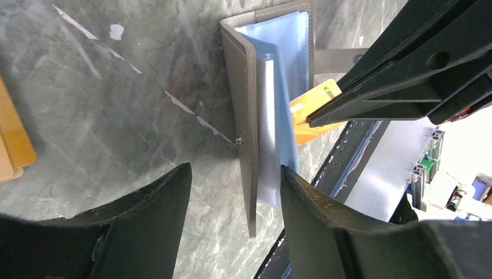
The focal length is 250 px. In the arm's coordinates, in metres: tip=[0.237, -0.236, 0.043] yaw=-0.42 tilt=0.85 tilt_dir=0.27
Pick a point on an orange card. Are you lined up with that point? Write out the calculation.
Orange card: at (311, 108)
Going straight down, the gripper lands at: (202, 150)
Offset right in the image ≈ 0.057 m
Offset up in the image ≈ 0.030 m
Image right, in the arm's axes = (cos(yaw), sin(yaw)) = (cos(-0.42), sin(-0.42)) = (0.913, -0.408)
Image up, in the arm's axes = (-sin(yaw), cos(yaw)) = (0.408, 0.913)
Move = offset right · image right + offset up · image up = 0.057 · (0.913, -0.408) + 0.030 · (0.408, 0.913) = (0.064, 0.004) m
Goal = tip + move = (0.237, -0.236) + (0.064, 0.004) = (0.301, -0.232) m
Distance to move = √(0.064² + 0.004²) = 0.064 m
Lined up (within 0.02 m)? 0.064 ≥ 0.02, so no
